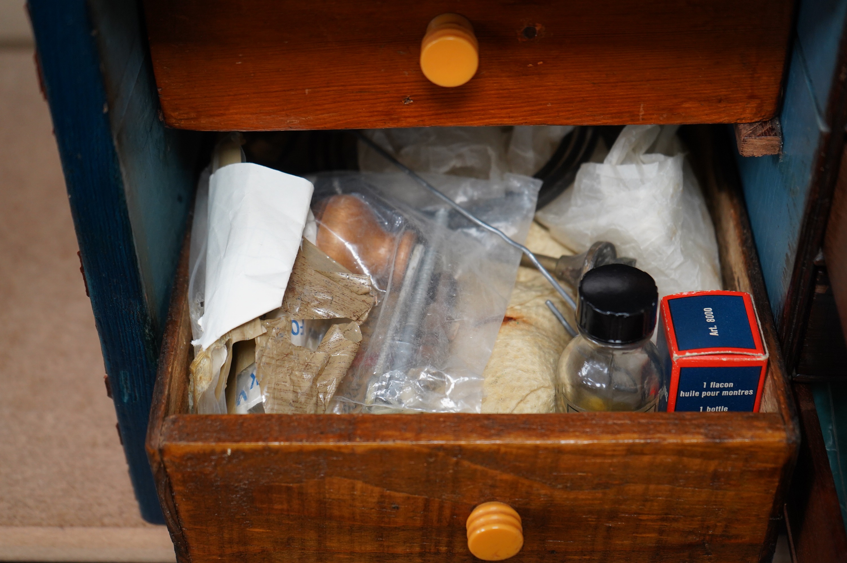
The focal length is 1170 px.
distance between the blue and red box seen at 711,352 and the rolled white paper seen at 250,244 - 5 in
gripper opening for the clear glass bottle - 1 in
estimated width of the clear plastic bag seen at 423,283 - 3 in
